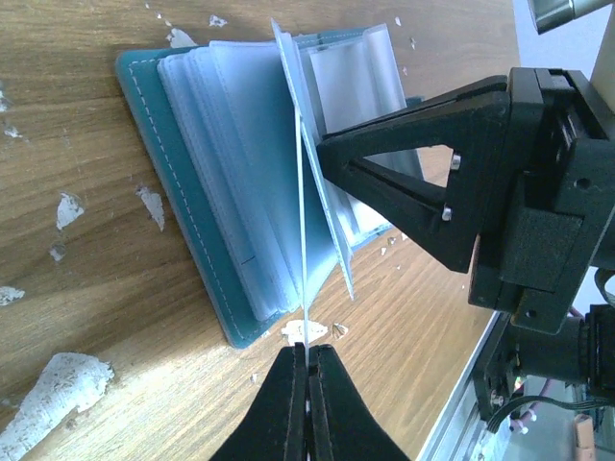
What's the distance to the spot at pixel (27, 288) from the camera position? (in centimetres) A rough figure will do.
9 centimetres
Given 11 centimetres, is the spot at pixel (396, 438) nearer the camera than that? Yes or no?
No
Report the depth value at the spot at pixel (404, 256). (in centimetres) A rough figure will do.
24 centimetres
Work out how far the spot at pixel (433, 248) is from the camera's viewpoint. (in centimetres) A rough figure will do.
15 centimetres
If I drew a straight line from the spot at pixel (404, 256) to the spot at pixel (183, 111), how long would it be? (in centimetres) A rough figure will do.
17 centimetres
